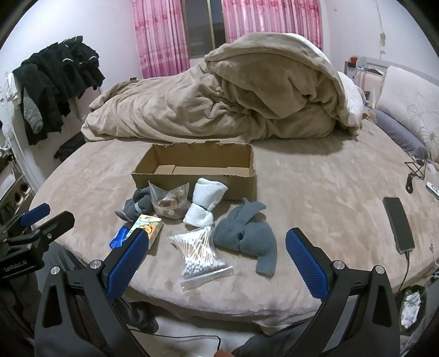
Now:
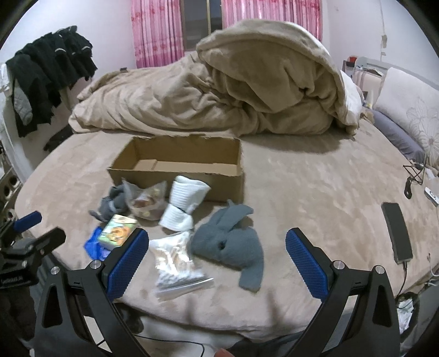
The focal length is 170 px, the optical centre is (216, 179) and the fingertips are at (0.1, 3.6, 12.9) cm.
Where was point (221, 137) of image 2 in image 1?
[234, 143]
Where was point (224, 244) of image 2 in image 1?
[242, 235]
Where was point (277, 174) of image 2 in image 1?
[285, 174]
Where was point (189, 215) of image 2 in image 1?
[210, 212]
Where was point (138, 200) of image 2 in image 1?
[163, 201]
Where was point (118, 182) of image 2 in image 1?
[143, 185]
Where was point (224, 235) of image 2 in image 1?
[242, 227]
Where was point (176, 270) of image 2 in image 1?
[200, 259]
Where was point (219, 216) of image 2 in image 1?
[236, 212]
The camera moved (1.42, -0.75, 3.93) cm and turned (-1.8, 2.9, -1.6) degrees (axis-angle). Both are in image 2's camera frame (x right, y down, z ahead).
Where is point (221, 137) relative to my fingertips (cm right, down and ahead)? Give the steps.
Same point in image 1: (234, 143)
Lens distortion: small
Corrected for the turn = (234, 143) rotated by (1.8, -2.9, 1.6) degrees = (227, 138)
Disparity in x = 227 - 221 = 6 px, too small to triangulate
Depth: about 34.6 cm
Right of the camera: about 0.8 cm
Down from the camera: about -8.7 cm
Offset = (right, down, depth) - fingertips = (0.8, -8.7, 34.6) - (0.1, 3.6, 12.9) = (0.7, -12.3, 21.7) cm
Between the fingers? no
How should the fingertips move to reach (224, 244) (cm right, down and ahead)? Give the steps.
Same point in image 1: (242, 235)
Lens distortion: small
Corrected for the turn = (242, 235) rotated by (1.8, -2.9, 1.6) degrees = (232, 229)
Disparity in y = 229 - 244 = -15 px
Pixels from centre = 229 - 179 = 50 px
Depth = (focal length * move down - pixels from centre * move ahead) / disparity = (170 * (-0.75) - 50 * 3.93) / (-15) = (-127.5 - 196.5) / (-15) = -324 / (-15) = 21.6 cm
Right of the camera: about 0.9 cm
Down from the camera: about 8.7 cm
Offset = (right, down, depth) - fingertips = (0.9, 8.7, 21.6) - (0.1, 3.6, 12.9) = (0.8, 5.1, 8.7) cm
Between the fingers? no
